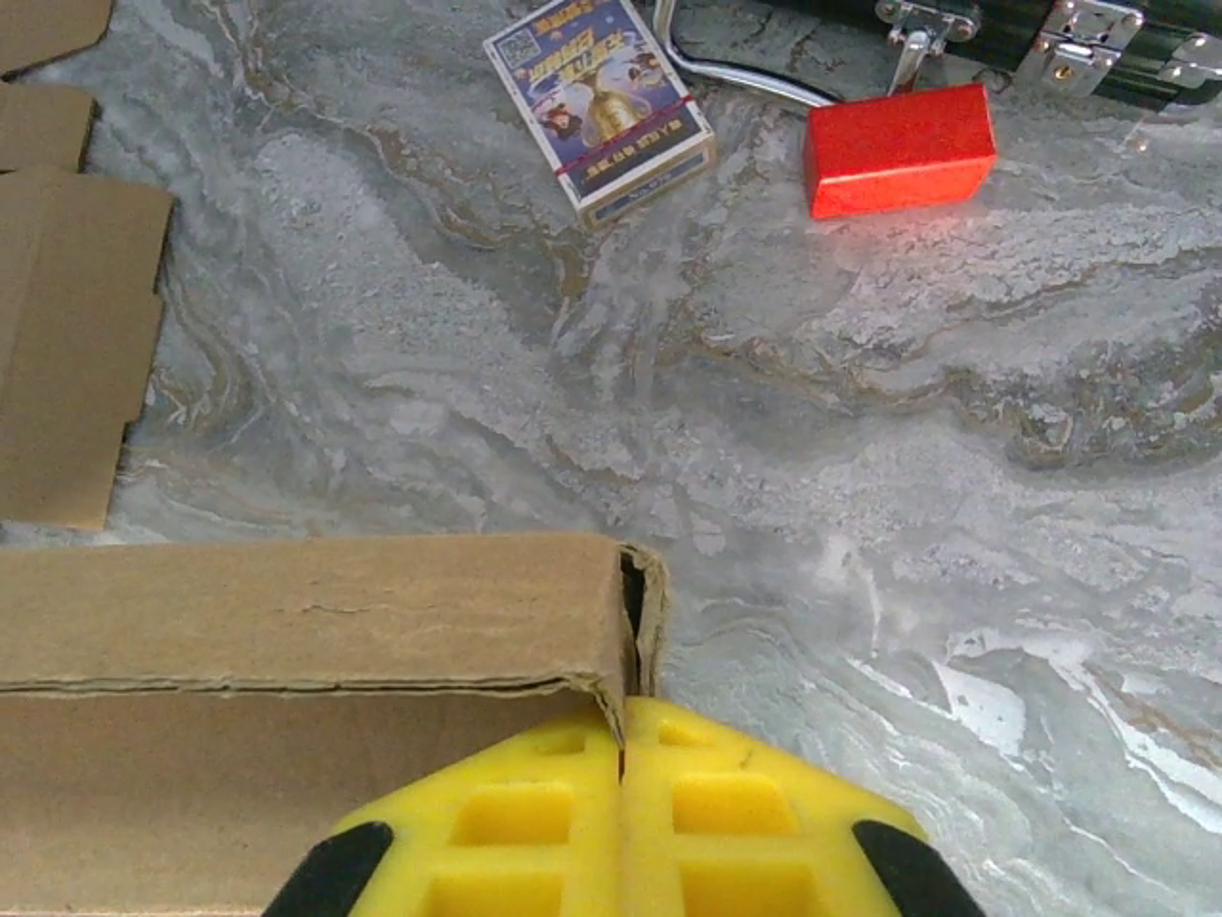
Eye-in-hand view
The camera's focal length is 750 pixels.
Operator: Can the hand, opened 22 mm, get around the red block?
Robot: No.
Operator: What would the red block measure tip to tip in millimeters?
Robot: About 63 mm.
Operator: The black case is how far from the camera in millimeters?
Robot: About 246 mm.
